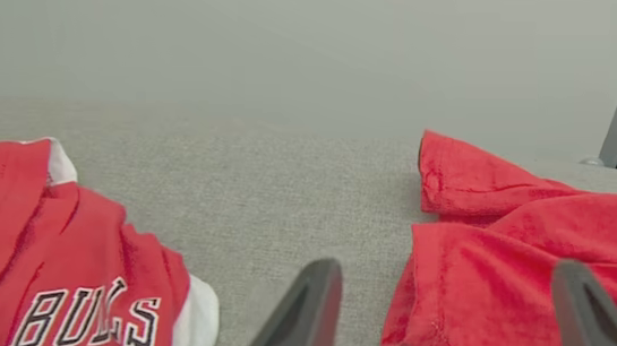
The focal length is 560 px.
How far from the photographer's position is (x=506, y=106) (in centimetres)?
66.8

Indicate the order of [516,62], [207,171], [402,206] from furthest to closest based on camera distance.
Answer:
[516,62] → [207,171] → [402,206]

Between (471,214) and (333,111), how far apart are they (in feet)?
1.511

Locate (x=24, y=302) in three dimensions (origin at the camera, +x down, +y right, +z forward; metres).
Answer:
(0.046, -0.096, 0.220)

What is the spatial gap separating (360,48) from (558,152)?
0.277m

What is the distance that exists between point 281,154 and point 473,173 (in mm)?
135

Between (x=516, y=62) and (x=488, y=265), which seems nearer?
(x=488, y=265)

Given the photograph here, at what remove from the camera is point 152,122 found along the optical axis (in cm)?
42.4

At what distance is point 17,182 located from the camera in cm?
29.0

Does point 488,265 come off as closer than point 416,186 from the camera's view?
Yes

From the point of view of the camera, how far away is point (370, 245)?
279 millimetres

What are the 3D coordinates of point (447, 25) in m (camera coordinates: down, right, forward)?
(-0.169, 0.156, 0.645)

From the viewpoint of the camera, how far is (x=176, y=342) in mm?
202

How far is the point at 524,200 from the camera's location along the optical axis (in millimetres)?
270

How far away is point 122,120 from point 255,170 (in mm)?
119

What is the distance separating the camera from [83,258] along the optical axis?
23.9cm

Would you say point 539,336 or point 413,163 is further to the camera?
point 413,163

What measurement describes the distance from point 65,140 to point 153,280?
0.655ft

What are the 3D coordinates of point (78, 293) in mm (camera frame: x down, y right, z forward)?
(44, -80, 222)

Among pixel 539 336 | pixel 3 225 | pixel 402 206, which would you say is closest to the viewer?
pixel 539 336

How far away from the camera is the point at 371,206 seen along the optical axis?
0.316 metres

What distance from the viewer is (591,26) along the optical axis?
60.5cm

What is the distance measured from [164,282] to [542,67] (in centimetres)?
55.8
